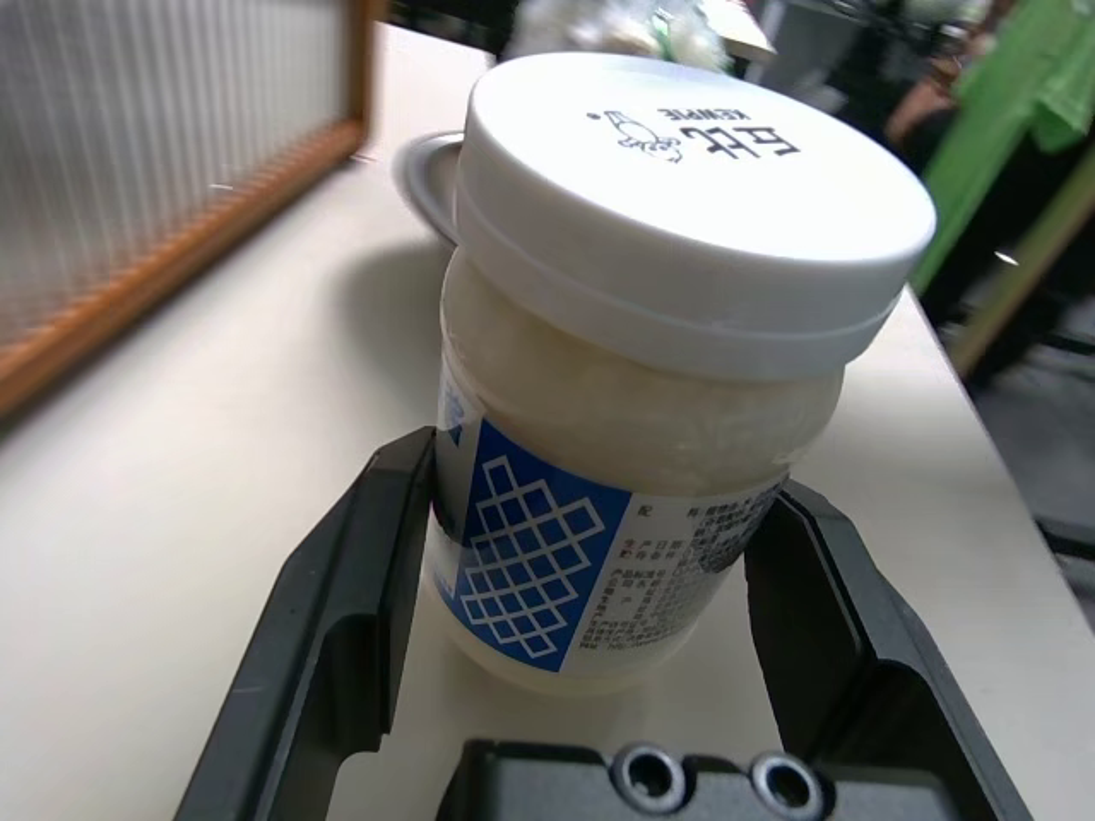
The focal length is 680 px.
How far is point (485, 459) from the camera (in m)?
0.085
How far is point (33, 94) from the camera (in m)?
0.156
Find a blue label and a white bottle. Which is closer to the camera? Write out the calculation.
Blue label: at (541, 525), depth ≈ 8.6 cm
White bottle: at (686, 243), depth ≈ 5.8 cm
Comparison: 5.8 < 8.6
Closer to the camera: white bottle
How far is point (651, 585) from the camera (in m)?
0.090
